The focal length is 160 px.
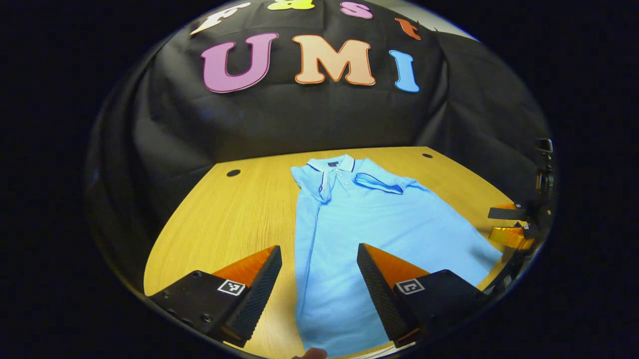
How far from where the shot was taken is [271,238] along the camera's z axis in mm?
270

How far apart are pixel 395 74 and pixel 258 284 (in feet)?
2.783

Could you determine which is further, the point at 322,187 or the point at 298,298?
the point at 322,187

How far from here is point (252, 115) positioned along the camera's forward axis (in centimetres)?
53.3

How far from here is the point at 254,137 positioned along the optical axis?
23.30 inches

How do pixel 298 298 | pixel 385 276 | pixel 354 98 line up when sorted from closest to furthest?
1. pixel 385 276
2. pixel 298 298
3. pixel 354 98

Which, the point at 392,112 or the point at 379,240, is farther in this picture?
the point at 392,112

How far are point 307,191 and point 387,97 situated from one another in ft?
1.949

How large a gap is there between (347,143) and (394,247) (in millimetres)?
555

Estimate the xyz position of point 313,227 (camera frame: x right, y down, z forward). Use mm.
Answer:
(-9, 94, 288)

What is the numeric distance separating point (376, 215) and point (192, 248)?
1.286ft

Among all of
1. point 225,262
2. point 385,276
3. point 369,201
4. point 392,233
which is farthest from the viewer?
point 369,201

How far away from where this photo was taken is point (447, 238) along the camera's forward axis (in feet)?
0.755

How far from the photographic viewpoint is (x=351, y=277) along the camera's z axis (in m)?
0.195

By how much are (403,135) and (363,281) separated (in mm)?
754

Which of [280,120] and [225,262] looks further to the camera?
[280,120]

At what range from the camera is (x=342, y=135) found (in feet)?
2.149

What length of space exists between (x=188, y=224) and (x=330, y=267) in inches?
13.50

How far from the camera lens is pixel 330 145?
67.4 cm

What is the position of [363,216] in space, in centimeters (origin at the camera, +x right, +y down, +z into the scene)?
(9.0, 7.7, 30.7)

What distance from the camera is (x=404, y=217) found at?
0.967 ft

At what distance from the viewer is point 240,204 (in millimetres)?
360

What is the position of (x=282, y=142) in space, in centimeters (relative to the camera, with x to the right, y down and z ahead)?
(-14.9, -18.8, 63.0)
